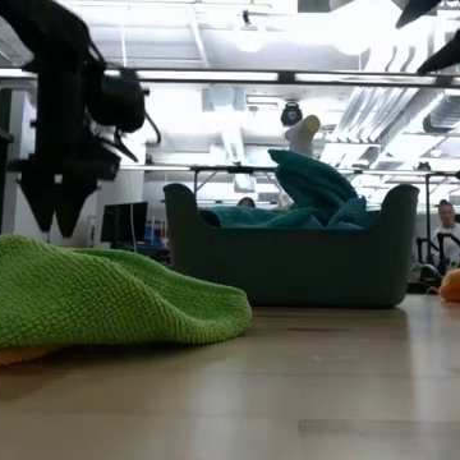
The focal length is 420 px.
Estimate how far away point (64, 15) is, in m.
0.51
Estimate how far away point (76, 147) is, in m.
0.54
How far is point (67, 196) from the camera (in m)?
0.52
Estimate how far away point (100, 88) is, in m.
0.55
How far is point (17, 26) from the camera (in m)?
0.52
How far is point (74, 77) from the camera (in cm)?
52.4
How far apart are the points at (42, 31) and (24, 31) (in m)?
0.04
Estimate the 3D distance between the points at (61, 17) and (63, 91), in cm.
8.9
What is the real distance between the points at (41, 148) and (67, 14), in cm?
16.9
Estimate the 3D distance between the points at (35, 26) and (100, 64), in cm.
7.9
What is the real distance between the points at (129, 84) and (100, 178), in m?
0.17
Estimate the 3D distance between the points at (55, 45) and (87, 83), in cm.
5.7
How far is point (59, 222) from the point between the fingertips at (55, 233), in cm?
3.9
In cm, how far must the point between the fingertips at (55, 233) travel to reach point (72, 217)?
4.4
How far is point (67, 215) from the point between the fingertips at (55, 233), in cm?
4.7
